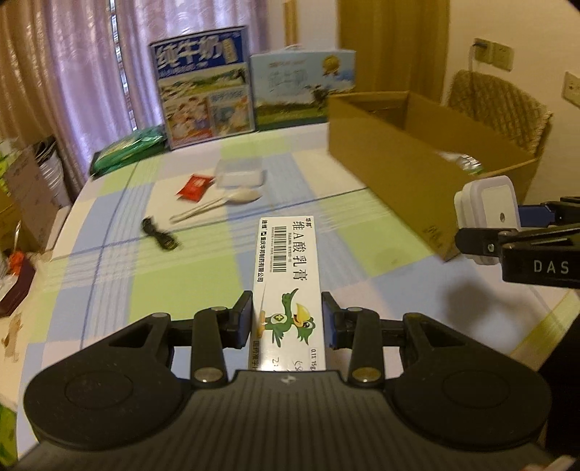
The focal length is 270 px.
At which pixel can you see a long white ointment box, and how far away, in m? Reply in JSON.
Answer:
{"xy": [288, 275], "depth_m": 0.152}

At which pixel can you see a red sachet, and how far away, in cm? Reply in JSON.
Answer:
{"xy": [194, 185], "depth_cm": 44.9}

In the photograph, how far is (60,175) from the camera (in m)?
1.09

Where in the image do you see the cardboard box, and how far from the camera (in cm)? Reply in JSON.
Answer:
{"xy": [406, 159], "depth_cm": 32.6}

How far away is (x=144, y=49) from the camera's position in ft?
3.46

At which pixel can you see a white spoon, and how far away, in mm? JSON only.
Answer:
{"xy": [244, 196], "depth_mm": 430}

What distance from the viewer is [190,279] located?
0.32 meters

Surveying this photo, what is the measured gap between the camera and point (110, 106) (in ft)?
3.84

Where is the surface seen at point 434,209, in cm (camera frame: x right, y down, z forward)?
(18.4, -2.8, 30.6)

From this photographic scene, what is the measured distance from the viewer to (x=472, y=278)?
290 mm

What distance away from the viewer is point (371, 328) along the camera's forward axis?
8.6 cm

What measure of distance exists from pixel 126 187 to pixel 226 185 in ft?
0.76

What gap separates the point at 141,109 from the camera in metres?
1.26

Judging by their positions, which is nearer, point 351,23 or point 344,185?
point 344,185

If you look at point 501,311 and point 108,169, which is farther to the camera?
point 108,169

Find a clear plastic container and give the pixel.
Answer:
(239,174)

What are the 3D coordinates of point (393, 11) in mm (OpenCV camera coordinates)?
(345, -726, 619)

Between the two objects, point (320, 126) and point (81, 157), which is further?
point (81, 157)

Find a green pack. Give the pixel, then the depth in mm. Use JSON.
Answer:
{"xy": [127, 150], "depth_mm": 554}

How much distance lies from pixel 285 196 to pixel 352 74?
1.399 feet

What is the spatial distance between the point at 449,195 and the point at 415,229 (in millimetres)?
89

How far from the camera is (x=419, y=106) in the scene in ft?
1.62

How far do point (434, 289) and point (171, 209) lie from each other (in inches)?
16.31
